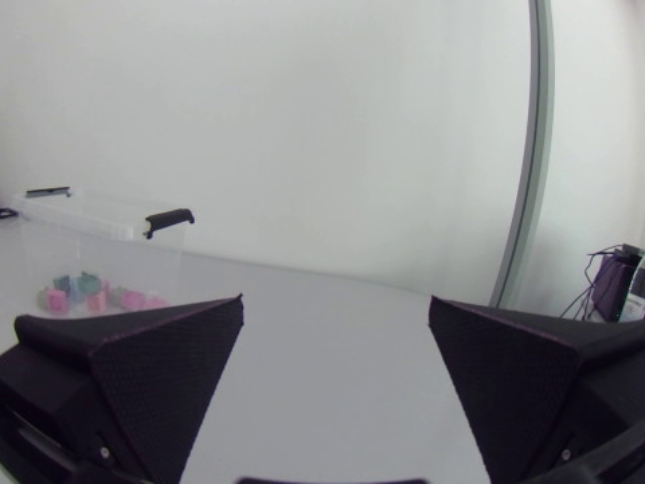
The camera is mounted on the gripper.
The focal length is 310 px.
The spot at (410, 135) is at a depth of 766 mm.
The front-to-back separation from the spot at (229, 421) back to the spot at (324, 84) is 440 mm.
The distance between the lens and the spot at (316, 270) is 828 mm.
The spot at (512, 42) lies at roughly 710 mm from the camera.
